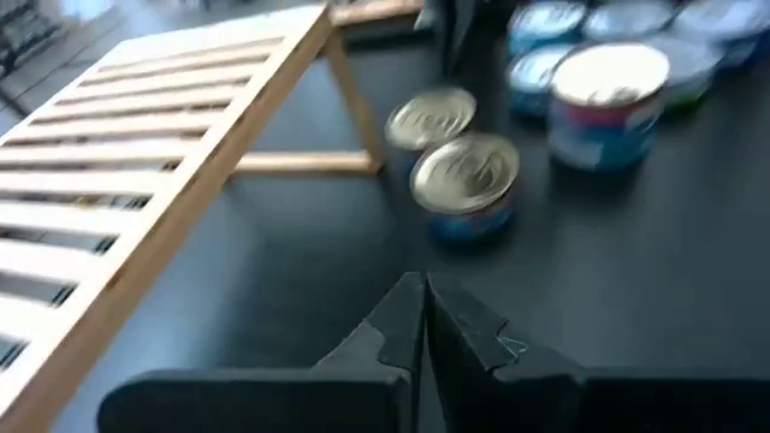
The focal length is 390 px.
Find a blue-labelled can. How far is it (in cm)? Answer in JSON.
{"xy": [608, 79], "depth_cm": 30.9}
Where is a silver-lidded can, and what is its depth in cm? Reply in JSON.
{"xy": [623, 19], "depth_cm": 42.6}
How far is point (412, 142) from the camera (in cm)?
37.3
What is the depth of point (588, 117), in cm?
30.7
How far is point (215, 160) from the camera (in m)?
0.223
